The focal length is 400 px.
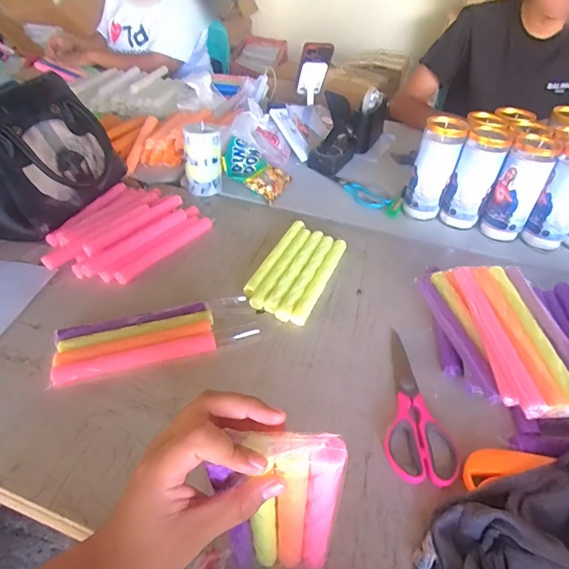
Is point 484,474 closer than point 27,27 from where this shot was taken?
Yes

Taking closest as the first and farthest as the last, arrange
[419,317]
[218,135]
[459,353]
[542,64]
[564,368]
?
[564,368], [459,353], [419,317], [218,135], [542,64]

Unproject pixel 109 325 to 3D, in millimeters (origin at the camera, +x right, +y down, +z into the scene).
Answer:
(-232, 55, 533)

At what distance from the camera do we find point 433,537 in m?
0.368

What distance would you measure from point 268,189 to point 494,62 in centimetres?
73.0

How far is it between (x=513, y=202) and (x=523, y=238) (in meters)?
0.079

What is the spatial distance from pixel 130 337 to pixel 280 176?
465 mm

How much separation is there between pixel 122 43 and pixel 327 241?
118.2cm

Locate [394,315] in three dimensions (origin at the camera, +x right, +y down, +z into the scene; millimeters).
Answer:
(160, 45, 585)

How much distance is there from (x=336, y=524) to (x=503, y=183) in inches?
24.06

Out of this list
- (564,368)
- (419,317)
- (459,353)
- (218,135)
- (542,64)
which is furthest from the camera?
(542,64)

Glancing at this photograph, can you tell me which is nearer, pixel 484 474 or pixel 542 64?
pixel 484 474

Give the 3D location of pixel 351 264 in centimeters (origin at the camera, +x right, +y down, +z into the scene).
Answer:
(11.1, -3.4, 66.5)

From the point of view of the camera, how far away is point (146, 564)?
230 millimetres

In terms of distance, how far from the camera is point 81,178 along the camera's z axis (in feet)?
2.370

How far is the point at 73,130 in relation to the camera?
710 mm

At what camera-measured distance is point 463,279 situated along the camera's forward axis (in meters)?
0.511

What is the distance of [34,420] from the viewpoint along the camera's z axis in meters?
0.451

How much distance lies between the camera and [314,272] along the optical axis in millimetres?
629

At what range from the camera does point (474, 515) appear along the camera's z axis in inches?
14.94

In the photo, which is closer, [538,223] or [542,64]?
[538,223]

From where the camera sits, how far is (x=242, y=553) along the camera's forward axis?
365 millimetres

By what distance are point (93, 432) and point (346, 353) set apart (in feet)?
1.043
